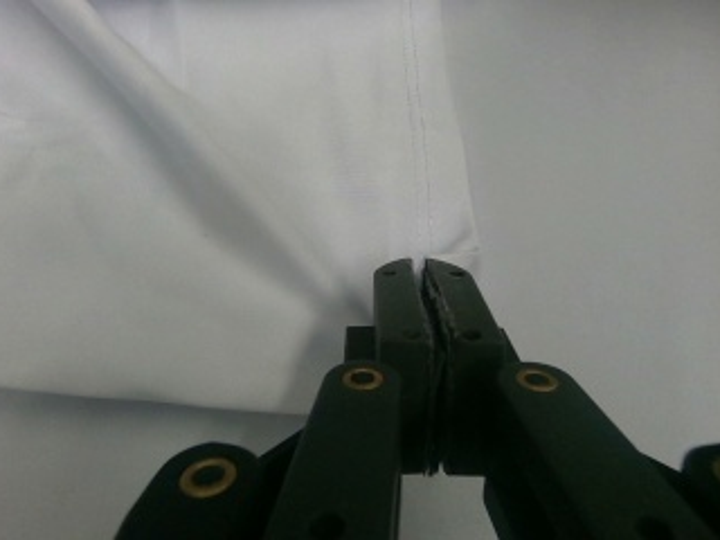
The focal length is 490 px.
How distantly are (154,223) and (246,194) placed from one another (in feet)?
0.063

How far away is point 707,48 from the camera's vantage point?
0.183 m

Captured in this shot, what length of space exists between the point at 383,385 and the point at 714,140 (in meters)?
0.164

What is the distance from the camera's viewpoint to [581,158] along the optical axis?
0.147 meters

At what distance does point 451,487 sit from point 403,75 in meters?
0.105

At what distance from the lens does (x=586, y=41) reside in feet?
0.561

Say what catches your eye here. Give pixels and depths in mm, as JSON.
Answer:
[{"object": "white cloth", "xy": [181, 169], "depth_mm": 105}]

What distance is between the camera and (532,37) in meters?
0.167

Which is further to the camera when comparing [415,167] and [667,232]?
[667,232]

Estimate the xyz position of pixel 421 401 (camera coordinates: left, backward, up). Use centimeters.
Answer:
(-1.0, -7.6, -2.1)

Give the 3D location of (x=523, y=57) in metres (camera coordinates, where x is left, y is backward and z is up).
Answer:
(-0.055, -0.162, 0.071)

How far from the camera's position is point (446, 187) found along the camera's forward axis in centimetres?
11.8

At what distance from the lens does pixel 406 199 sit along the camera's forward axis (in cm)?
11.5

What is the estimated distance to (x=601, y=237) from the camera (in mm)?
136

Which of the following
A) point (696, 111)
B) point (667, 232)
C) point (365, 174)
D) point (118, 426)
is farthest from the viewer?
point (696, 111)

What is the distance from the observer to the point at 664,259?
0.137 meters

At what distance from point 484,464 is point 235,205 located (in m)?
0.069
